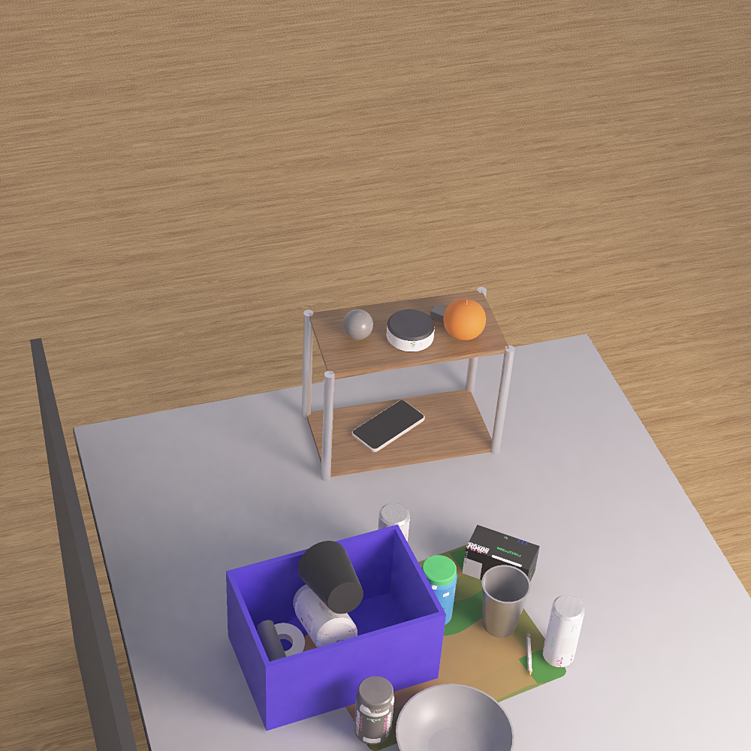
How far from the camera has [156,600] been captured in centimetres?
259.3

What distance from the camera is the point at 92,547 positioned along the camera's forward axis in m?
3.54

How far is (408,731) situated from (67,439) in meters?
1.67

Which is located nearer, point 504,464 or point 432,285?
point 504,464

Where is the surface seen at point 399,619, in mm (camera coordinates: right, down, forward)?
(40, 418, 2581)

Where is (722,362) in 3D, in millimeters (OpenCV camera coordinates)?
(949, -36, 4124)

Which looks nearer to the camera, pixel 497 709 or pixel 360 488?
pixel 497 709

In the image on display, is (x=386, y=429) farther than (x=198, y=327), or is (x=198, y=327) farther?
(x=198, y=327)

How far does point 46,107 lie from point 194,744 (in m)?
2.98

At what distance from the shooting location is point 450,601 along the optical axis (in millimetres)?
2540

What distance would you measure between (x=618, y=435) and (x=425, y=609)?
2.224ft

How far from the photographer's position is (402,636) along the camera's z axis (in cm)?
237.9

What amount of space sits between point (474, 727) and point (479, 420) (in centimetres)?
70.3

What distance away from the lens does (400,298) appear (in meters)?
4.26

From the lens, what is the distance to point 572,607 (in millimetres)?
2453

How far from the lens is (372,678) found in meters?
2.36

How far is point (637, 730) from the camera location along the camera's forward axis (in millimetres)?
2447
